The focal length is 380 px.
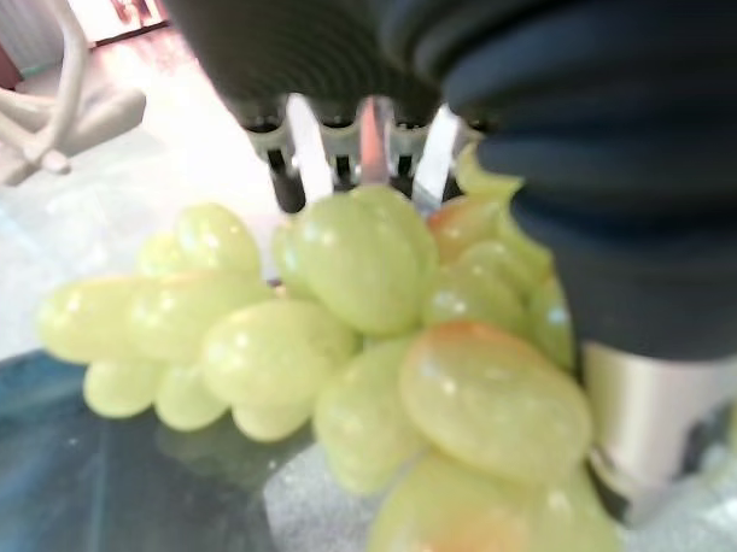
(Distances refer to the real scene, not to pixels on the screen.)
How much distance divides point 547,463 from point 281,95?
3.43 inches

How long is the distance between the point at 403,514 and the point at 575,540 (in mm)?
31

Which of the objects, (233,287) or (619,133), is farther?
(233,287)

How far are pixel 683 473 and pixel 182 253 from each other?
0.119 m

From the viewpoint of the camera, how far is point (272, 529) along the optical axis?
91 millimetres

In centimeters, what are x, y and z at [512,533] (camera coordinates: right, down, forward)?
(2.5, 4.5, 6.3)

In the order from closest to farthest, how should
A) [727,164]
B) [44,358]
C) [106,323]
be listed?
1. [727,164]
2. [106,323]
3. [44,358]

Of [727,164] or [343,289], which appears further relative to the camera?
[343,289]

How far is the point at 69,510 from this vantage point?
10.3cm

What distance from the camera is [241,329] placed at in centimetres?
7.7

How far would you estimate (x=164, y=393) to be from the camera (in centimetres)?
10.4

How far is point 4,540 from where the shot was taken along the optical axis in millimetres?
100

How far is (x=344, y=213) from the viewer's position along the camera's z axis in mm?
79

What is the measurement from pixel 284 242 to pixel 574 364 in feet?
0.201

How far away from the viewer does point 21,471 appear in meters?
0.113

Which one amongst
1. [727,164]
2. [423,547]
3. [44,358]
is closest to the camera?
[727,164]

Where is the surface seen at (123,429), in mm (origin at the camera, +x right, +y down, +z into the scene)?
(-77, 49, 117)

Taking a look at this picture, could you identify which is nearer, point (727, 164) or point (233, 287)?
point (727, 164)

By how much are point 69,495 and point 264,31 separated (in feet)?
0.432

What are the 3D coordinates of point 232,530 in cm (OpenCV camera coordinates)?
(-3.5, 6.5, 9.3)

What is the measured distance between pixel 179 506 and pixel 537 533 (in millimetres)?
90

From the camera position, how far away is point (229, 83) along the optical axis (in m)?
0.078

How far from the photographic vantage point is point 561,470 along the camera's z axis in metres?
0.061
